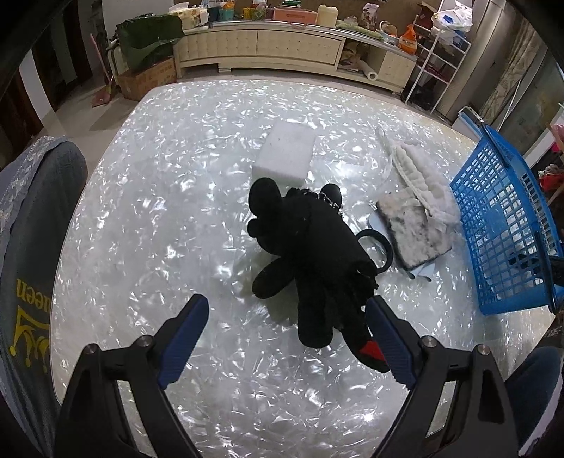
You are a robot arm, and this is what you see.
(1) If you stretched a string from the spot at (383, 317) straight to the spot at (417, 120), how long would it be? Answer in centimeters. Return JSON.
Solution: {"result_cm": 48.1}
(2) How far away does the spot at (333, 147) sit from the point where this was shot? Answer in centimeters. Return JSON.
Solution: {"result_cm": 27.9}
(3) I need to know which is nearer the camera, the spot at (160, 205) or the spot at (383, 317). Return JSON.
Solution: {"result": "spot at (383, 317)"}
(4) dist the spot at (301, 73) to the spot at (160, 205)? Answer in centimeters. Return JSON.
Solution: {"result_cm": 157.0}
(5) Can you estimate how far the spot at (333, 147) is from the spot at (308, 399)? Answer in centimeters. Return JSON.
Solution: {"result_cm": 30.1}
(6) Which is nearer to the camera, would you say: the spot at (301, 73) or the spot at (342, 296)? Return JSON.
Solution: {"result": "spot at (342, 296)"}
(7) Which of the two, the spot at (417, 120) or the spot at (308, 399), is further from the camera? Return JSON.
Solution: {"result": "spot at (417, 120)"}
